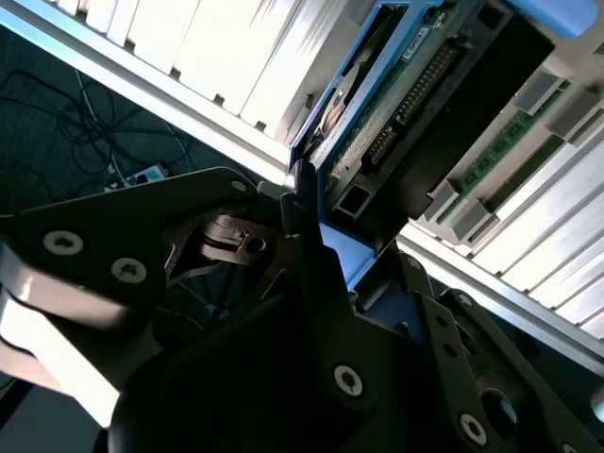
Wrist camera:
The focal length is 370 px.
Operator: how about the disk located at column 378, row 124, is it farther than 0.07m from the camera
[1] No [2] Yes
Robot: 2
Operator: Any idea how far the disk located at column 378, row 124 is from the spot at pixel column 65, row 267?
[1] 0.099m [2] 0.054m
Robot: 1
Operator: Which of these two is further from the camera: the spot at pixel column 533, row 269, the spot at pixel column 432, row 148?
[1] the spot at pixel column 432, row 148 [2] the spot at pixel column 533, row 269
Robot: 2
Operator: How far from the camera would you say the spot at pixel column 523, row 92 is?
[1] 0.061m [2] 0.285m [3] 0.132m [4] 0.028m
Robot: 2
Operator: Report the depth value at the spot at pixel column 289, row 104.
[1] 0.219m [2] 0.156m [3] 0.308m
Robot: 3
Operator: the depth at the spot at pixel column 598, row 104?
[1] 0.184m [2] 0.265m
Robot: 2
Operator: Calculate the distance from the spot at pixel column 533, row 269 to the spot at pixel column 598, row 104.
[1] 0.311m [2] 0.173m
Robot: 2
